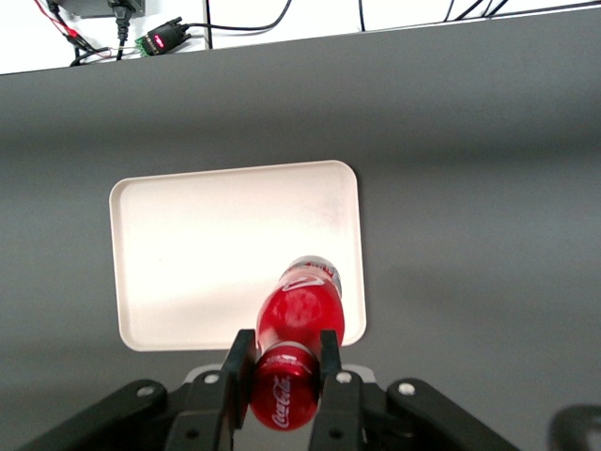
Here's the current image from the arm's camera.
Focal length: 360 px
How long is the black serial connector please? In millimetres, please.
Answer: 83
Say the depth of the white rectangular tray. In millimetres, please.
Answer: 550
